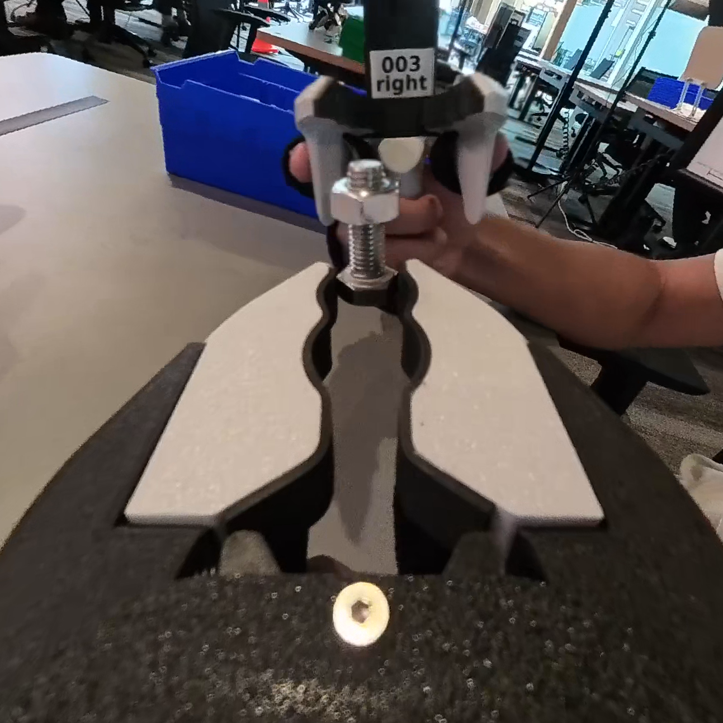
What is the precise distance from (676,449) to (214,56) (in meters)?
1.758

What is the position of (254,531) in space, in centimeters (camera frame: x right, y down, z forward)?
(-1.5, 2.4, 7.0)

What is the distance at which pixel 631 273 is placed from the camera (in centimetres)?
40.3

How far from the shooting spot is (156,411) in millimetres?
81

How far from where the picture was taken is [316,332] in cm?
9.8

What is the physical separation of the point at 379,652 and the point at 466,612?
10mm

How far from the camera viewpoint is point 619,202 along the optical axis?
9.380 ft

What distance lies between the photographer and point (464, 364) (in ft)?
0.293

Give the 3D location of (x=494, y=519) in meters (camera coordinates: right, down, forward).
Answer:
(0.019, 0.021, 0.066)

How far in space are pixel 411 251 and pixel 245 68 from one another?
0.471 metres

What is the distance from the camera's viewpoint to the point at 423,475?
7.1 centimetres

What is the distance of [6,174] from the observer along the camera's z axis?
38.3 centimetres

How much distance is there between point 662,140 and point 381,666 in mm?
2712

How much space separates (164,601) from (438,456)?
4.1cm

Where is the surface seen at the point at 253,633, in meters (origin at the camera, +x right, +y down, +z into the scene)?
(-0.011, 0.028, 0.052)

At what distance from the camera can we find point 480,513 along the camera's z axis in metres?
0.067

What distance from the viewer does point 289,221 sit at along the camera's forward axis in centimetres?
45.1
